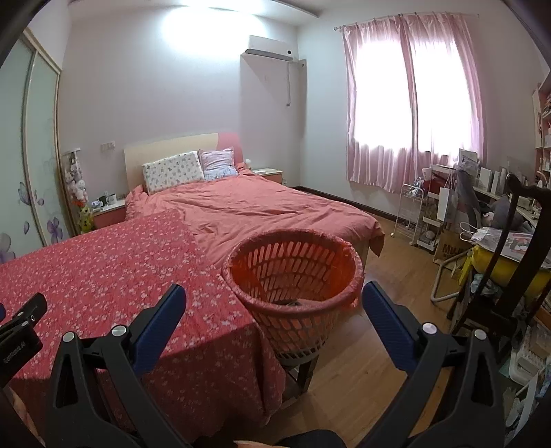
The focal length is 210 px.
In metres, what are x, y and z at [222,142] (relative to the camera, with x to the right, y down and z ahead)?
(-0.673, -1.044, 2.486)

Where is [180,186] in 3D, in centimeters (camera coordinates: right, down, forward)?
(-101.4, -40.7, 207.9)

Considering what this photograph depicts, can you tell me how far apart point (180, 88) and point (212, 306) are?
2.69 meters

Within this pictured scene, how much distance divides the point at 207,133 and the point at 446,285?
9.759ft

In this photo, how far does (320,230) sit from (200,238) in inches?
23.90

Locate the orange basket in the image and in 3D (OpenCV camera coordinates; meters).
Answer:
(293, 272), at (0.046, 0.129, 0.562)

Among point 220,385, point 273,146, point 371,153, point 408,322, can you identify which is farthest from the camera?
point 273,146

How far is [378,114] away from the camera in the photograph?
2.08 metres

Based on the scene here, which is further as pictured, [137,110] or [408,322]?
[137,110]

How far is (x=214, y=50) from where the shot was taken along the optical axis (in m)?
2.02

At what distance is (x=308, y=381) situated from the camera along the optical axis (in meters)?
0.66

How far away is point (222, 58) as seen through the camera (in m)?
2.13

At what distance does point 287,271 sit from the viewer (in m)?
0.56

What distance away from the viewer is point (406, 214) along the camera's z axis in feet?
7.00

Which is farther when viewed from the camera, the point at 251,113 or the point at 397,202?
the point at 251,113

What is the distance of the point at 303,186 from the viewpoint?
11.494 feet

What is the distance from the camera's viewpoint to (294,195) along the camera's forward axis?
1673 millimetres

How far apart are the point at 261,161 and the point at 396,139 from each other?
1.87 meters
